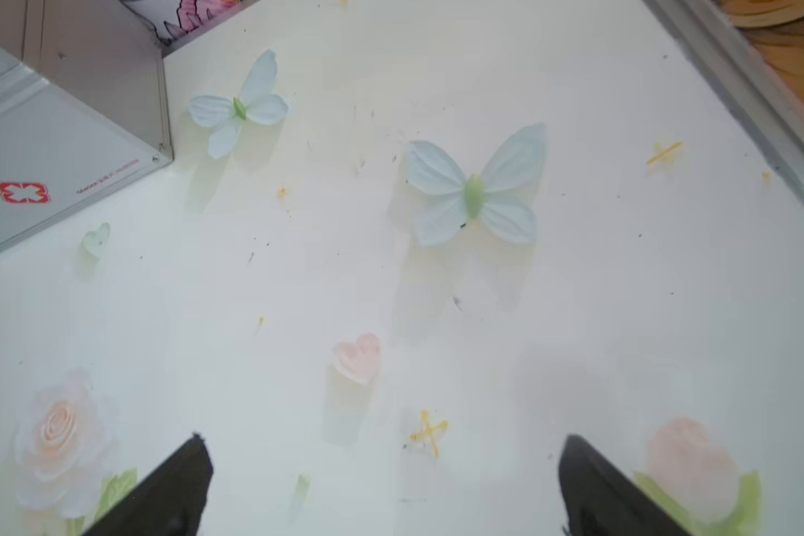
Left or right of the claw is the red cross emblem?
Answer:
left
Is the red cross emblem still farther away than 56 centimetres along the line the tool tip is pointing?
Answer:
nope
